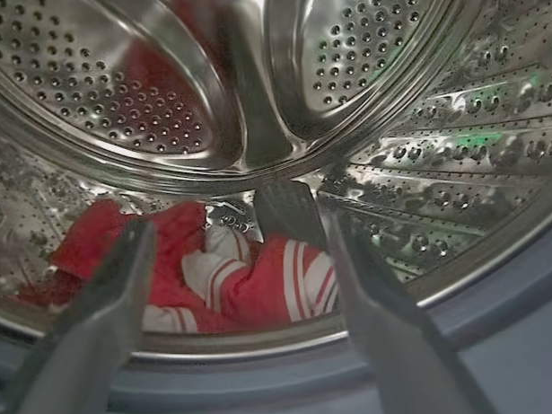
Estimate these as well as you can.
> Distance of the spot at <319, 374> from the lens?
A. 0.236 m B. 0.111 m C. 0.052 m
A.
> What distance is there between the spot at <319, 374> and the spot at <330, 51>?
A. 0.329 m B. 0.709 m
A.
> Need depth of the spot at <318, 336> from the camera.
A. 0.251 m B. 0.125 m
A.
